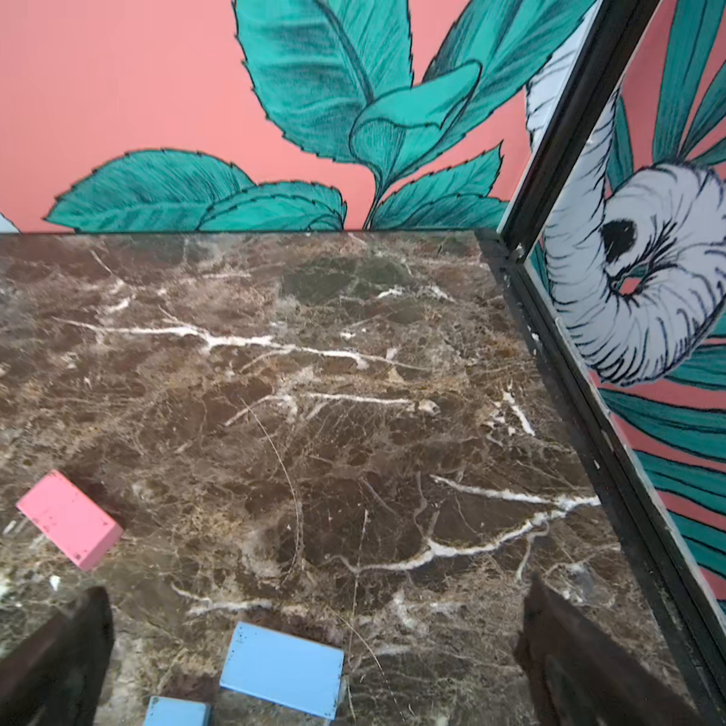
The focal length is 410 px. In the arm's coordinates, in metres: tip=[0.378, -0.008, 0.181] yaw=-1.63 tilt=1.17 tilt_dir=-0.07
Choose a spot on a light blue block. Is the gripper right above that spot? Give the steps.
Light blue block: pixel (281, 669)
Going straight down, the gripper lands at: (309, 680)
Error right in the picture ~ -0.015 m
Error up in the picture ~ 0.004 m
Picture right, in the arm's axes = (cos(yaw), sin(yaw)) = (cos(-1.63), sin(-1.63)) = (-0.059, -0.998)
Picture up, in the arm's axes = (-sin(yaw), cos(yaw)) = (0.998, -0.059)
Move = error right * picture right + error up * picture up = -0.015 * (-0.059, -0.998) + 0.004 * (0.998, -0.059) = (0.005, 0.015) m
New position = tip + move = (0.378, -0.008) + (0.005, 0.015) = (0.383, 0.007) m
Distance to move = sqrt(0.005**2 + 0.015**2) = 0.016 m
Lined up (within 0.02 m)? 0.016 < 0.02, so yes
